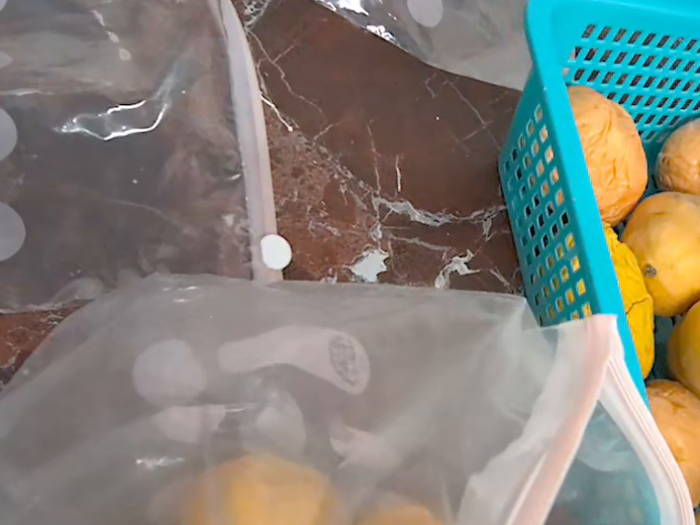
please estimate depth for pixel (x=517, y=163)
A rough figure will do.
Roughly 0.36 m.
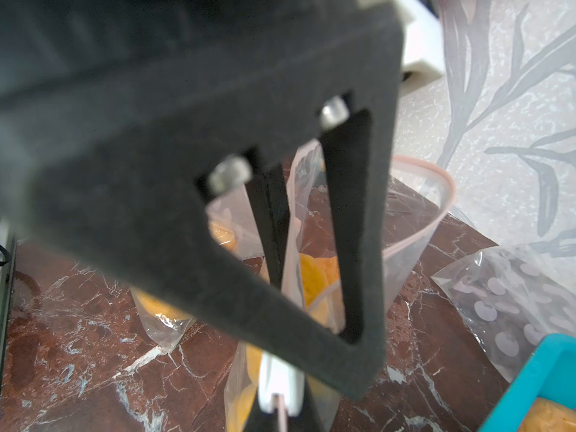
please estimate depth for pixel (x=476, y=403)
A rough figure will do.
Roughly 0.27 m.
